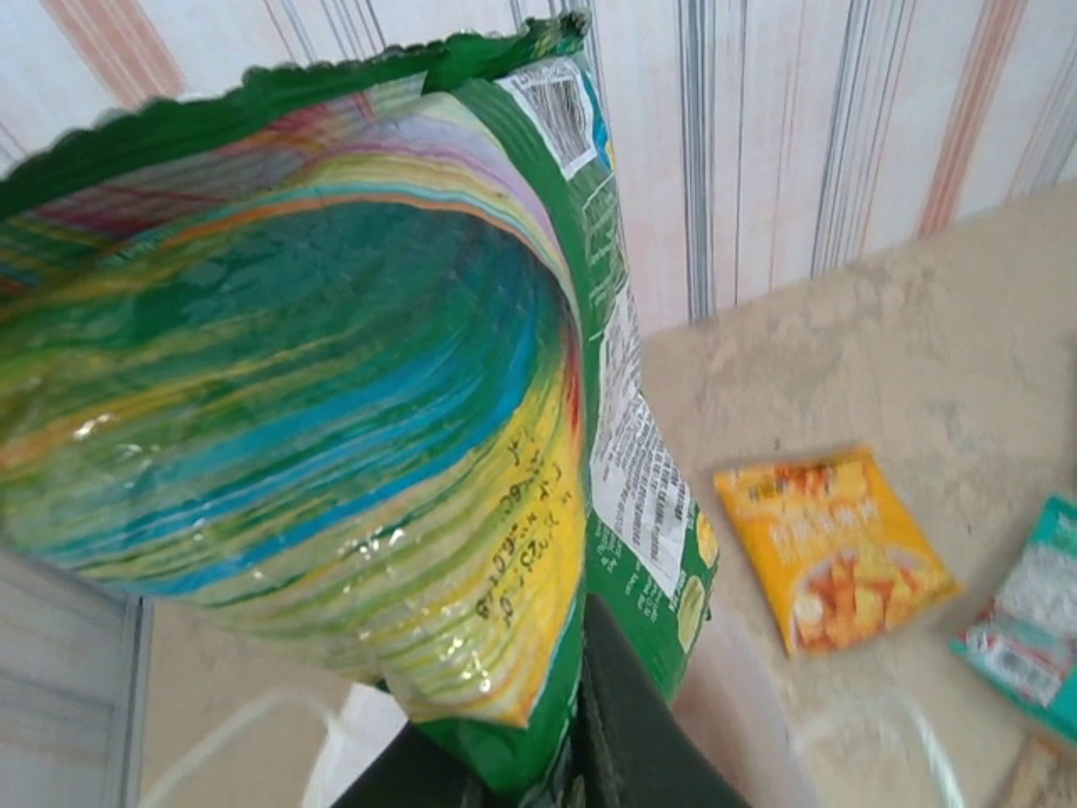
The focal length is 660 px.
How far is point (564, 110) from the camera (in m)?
0.103
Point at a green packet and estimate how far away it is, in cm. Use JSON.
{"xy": [323, 403], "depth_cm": 5.1}
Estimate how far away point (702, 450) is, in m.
0.590
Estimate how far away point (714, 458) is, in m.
0.583
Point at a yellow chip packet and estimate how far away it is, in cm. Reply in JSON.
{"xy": [847, 568], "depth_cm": 48.4}
